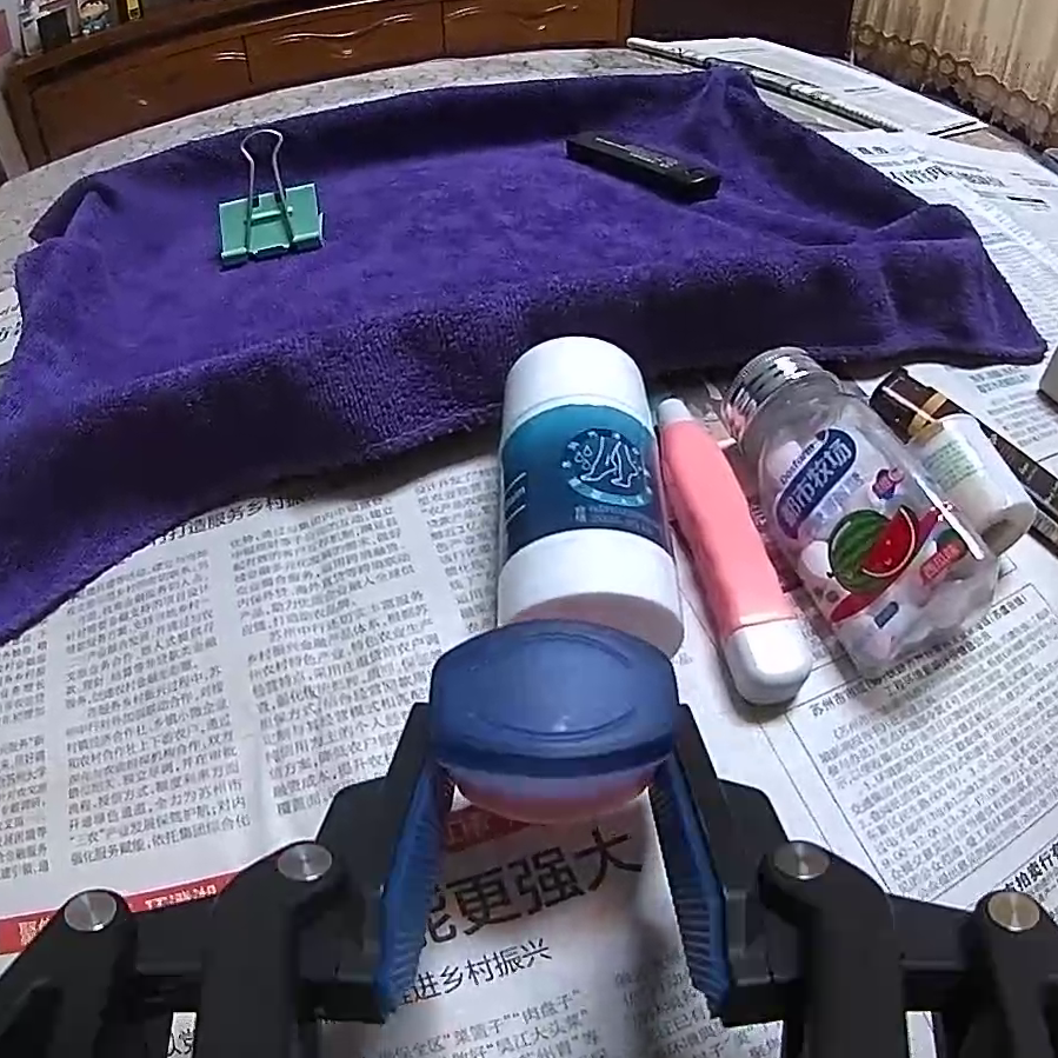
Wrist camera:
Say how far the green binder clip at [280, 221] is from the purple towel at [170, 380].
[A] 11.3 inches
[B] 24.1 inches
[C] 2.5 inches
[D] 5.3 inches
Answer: D
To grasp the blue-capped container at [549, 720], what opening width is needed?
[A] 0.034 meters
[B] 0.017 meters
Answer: A
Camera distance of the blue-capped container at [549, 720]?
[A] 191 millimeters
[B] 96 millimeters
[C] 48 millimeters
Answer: B
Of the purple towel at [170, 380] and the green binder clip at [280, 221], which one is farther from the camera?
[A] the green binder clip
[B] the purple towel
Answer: A
